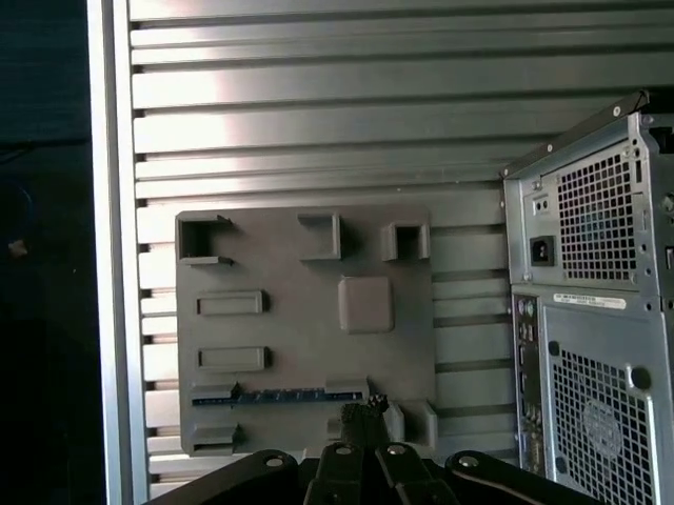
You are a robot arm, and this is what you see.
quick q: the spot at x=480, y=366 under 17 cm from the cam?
No.

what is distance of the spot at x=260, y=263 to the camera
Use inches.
Maybe 14 in.

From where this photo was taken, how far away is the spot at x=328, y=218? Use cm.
33 cm from the camera.

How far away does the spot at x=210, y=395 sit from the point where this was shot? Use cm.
Its depth is about 33 cm.

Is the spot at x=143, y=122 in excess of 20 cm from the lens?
Yes.

